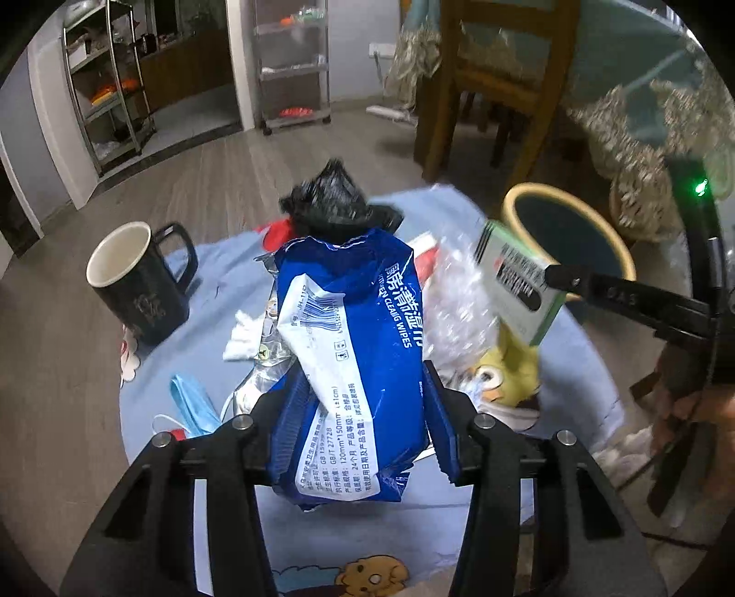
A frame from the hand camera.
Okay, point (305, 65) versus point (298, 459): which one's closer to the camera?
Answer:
point (298, 459)
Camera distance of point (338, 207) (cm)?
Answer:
30.6
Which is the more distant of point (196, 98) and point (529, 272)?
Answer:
point (196, 98)
